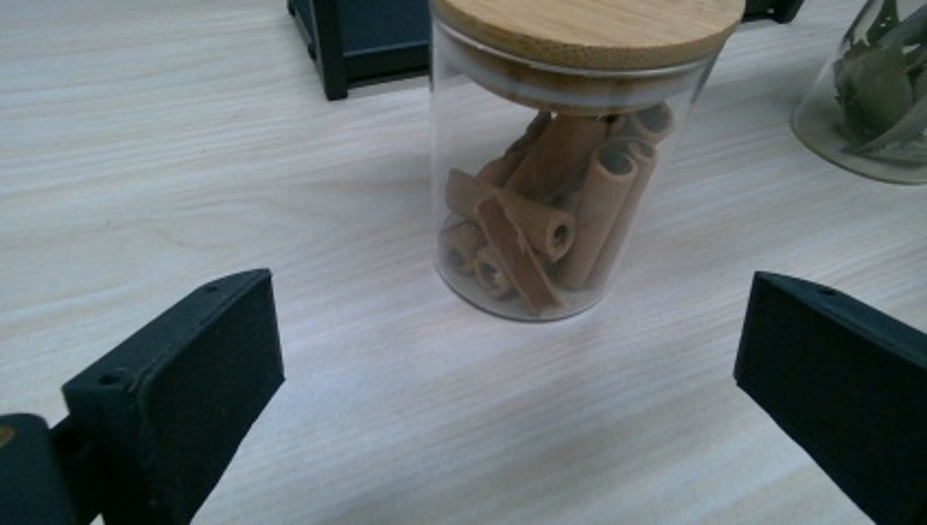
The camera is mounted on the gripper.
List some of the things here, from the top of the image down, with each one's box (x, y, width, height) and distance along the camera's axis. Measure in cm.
glass jar with leaves: [791, 0, 136, 184]; 19.4 cm
glass jar with wooden lid: [431, 0, 312, 322]; 9.8 cm
black metal rack: [286, 0, 516, 101]; 22.8 cm
cinnamon stick: [621, 103, 52, 41]; 10.0 cm
cinnamon stick: [505, 112, 48, 43]; 9.9 cm
cinnamon stick: [505, 114, 105, 89]; 10.3 cm
cinnamon stick: [599, 114, 31, 24]; 9.8 cm
cinnamon stick: [558, 140, 83, 149]; 10.8 cm
cinnamon stick: [586, 140, 72, 147]; 10.7 cm
cinnamon stick: [474, 149, 55, 39]; 11.4 cm
cinnamon stick: [446, 171, 129, 91]; 12.2 cm
cinnamon stick: [477, 195, 83, 120]; 13.0 cm
cinnamon stick: [439, 221, 46, 52]; 13.7 cm
cinnamon stick: [474, 247, 40, 53]; 13.8 cm

